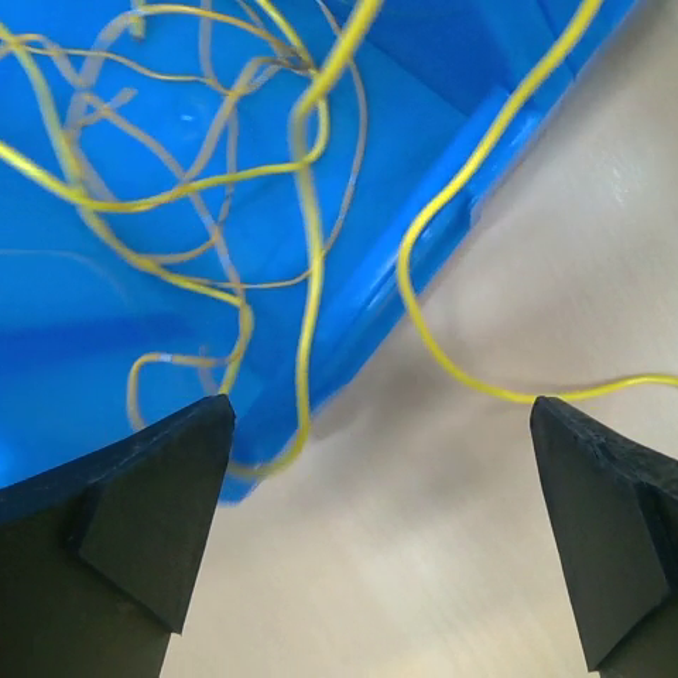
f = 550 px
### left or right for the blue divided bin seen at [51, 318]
left

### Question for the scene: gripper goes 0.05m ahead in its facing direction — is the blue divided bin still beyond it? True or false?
false

